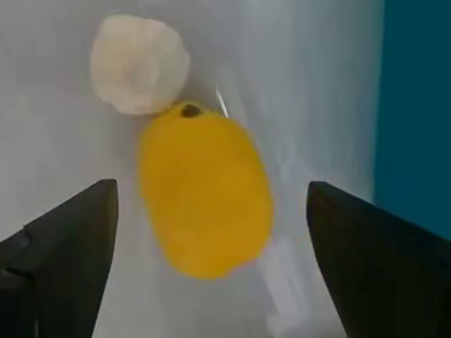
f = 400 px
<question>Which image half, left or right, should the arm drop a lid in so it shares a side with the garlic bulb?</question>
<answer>Left</answer>
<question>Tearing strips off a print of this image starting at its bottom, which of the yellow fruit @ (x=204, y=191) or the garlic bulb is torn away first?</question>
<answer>The yellow fruit</answer>
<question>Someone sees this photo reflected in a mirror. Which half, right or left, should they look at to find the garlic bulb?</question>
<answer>Right</answer>
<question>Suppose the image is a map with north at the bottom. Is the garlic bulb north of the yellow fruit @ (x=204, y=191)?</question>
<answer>No</answer>
